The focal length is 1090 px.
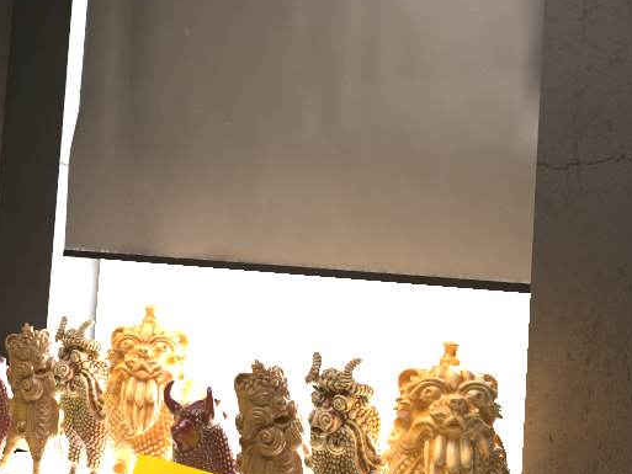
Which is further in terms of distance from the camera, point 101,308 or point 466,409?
point 101,308

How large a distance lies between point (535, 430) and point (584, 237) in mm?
539

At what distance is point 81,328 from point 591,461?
1.62m

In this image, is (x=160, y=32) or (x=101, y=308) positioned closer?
(x=160, y=32)

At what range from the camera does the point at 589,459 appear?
2962mm

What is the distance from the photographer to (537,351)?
3.06 meters

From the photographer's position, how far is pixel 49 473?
3.86 m

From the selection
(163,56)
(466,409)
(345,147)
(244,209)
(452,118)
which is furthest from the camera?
(163,56)

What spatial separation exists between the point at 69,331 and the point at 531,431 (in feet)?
4.95

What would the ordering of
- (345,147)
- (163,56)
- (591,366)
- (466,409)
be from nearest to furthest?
(466,409)
(591,366)
(345,147)
(163,56)

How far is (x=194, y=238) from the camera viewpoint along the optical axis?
415cm

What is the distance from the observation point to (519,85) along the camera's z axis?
11.1 feet

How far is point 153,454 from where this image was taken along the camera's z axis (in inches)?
133

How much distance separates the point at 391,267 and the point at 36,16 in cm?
224

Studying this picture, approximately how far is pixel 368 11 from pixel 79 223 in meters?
1.62

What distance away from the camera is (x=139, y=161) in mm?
4342

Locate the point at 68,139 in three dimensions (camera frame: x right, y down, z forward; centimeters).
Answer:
(-109, -43, 470)

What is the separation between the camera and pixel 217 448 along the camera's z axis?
10.5 feet

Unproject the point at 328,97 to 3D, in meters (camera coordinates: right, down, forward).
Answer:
(0.04, -0.49, 3.81)

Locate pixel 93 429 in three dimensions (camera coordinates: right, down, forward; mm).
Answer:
(-736, 635, 3575)

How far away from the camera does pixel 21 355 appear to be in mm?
3708

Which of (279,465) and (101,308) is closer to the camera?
(279,465)

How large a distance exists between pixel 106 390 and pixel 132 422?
16 centimetres
